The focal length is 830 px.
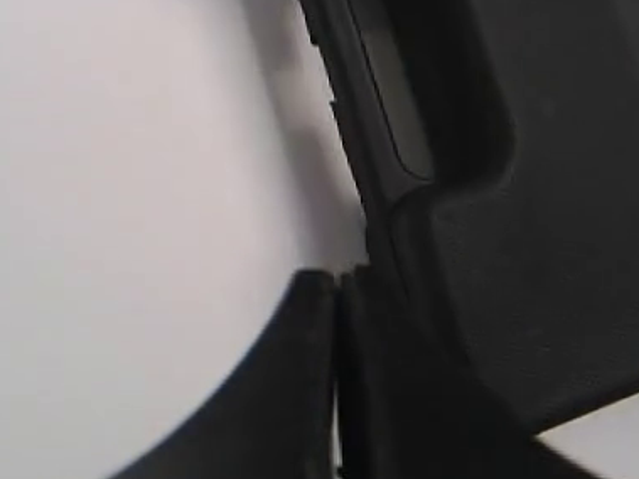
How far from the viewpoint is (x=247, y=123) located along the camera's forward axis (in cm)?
32.4

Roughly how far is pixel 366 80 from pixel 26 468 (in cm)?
17.4

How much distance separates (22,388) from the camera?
29.3cm

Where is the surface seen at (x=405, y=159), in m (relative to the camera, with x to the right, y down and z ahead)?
(0.031, -0.029, 0.295)

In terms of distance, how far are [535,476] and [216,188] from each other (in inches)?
10.19

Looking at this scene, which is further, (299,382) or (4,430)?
(4,430)

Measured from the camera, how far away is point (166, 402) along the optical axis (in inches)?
11.97

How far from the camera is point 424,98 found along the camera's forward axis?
0.312m

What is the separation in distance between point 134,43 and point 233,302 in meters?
0.107

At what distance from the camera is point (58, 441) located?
11.58 inches

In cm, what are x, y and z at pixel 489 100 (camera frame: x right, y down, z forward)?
(6.0, -4.9, 28.8)

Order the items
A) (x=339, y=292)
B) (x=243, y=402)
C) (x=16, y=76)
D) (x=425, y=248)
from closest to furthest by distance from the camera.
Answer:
(x=243, y=402), (x=339, y=292), (x=425, y=248), (x=16, y=76)

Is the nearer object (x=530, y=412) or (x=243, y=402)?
(x=243, y=402)

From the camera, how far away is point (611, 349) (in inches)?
11.20

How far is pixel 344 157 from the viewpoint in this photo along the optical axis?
13.12 inches

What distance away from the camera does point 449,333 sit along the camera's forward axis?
0.273 metres

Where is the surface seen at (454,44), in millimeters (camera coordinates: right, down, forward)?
(49, -70, 293)

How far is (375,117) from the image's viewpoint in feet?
0.948

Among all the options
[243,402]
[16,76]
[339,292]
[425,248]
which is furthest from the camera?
[16,76]

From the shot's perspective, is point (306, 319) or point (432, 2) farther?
point (432, 2)

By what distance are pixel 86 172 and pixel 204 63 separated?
6.3 centimetres

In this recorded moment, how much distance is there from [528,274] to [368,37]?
10.4 cm

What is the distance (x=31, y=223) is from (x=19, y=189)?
13 mm
